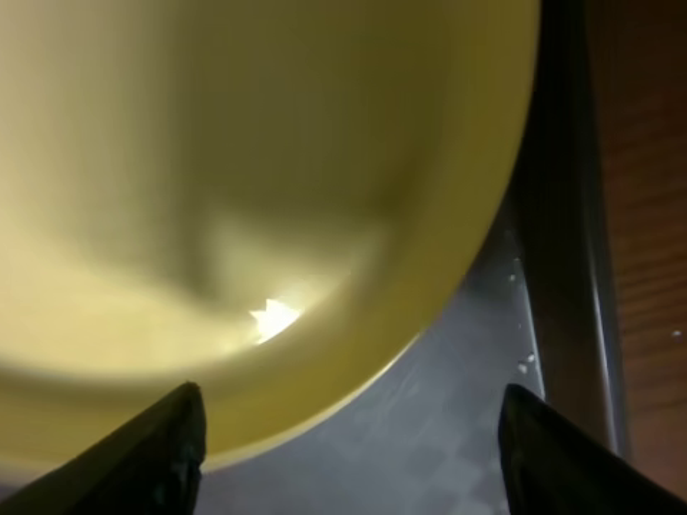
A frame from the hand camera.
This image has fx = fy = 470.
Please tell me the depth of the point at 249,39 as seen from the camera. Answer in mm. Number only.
100

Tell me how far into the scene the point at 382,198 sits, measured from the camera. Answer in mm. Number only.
110

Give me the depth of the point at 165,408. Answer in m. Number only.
0.081

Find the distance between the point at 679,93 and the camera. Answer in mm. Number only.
103

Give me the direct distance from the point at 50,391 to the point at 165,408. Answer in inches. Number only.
2.7

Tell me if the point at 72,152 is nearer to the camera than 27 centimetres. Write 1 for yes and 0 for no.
1

